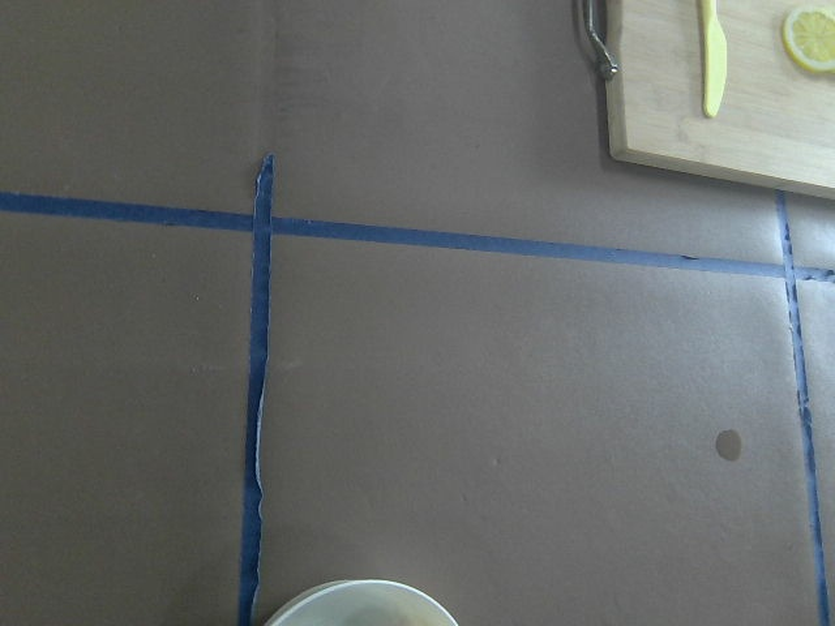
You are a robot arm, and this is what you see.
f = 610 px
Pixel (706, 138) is 16 mm above the tabletop.
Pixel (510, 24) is 0 mm above the tabletop.
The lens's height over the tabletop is 335 mm.
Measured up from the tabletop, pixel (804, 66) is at 18 mm.
